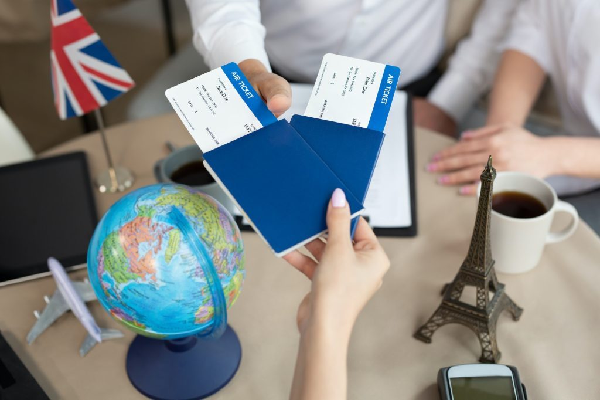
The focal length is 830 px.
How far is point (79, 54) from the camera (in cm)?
87.0
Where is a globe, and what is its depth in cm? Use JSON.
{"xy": [167, 261], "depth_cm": 66.0}
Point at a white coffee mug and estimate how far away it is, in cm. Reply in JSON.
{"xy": [526, 231], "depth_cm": 79.5}
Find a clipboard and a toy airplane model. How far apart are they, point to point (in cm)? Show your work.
Clipboard: pixel (411, 179), depth ≈ 94.9 cm
Toy airplane model: pixel (74, 304), depth ≈ 75.2 cm
Offset across the image ≈ 35.4 cm
Depth offset = 94.9 - 75.2 = 19.7 cm
Total distance = sqrt(offset across the image^2 + depth offset^2) = sqrt(35.4^2 + 19.7^2) = 40.5 cm
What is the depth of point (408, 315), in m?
0.80
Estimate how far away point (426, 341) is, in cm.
77.2
